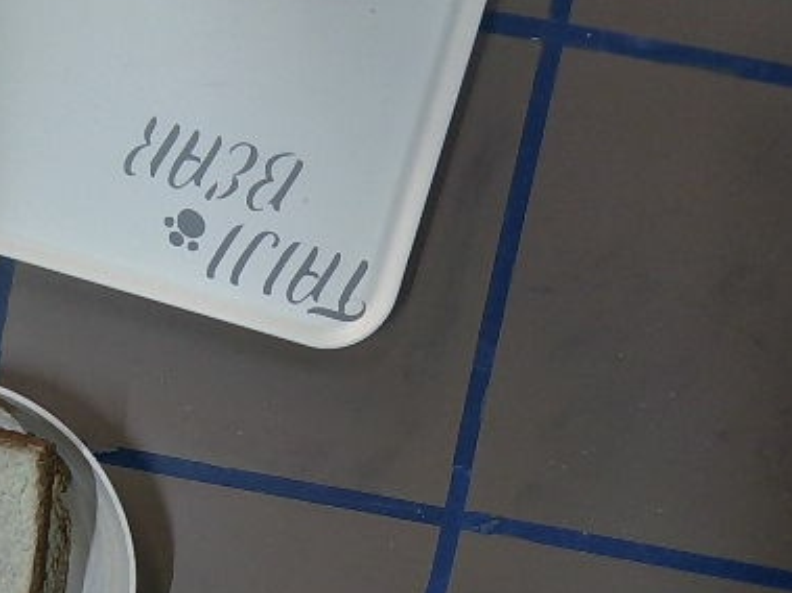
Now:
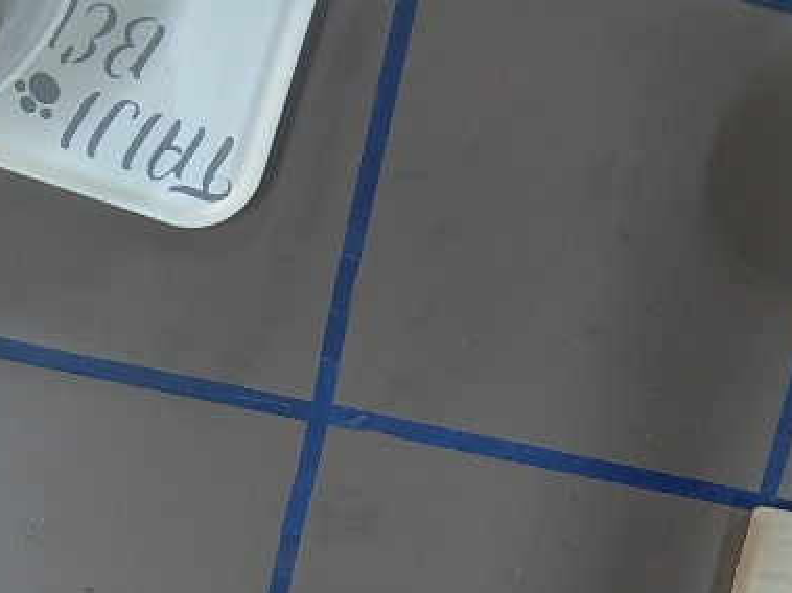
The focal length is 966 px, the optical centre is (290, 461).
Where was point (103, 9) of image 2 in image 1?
[245, 148]
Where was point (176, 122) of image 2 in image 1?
[314, 249]
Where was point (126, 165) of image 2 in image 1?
[266, 291]
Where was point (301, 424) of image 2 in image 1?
[435, 530]
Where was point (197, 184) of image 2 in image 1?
[333, 306]
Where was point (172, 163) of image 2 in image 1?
[310, 288]
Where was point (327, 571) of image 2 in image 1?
out of view
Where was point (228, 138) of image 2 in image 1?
[363, 262]
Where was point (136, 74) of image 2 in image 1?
[276, 206]
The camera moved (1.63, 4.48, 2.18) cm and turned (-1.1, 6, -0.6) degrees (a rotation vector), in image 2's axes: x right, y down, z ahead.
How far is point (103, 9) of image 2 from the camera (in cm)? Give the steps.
In image 1: (245, 148)
Lens distortion: small
Without the rotation = (245, 148) rotated by (1.1, -6, 0.6) degrees = (146, 123)
Parallax in y = 123 - 9 = 114 px
Pixels from centre = 123 - 461 = -338 px
Depth = (focal length × move down - pixels from centre × move ahead) / parallax = (966 × 4.48 - (-338) × 2.18) / 114 = (4327.68 - (-736.84)) / 114 = 5064.52 / 114 = 44.4 cm
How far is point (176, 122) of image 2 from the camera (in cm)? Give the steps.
In image 1: (314, 249)
Lens distortion: small
Without the rotation = (314, 249) rotated by (1.1, -6, 0.6) degrees = (215, 229)
Parallax in y = 229 - 122 = 107 px
Pixels from centre = 229 - 461 = -232 px
Depth = (focal length × move down - pixels from centre × move ahead) / parallax = (966 × 4.48 - (-232) × 2.18) / 107 = (4327.68 - (-505.76)) / 107 = 4833.44 / 107 = 45.2 cm
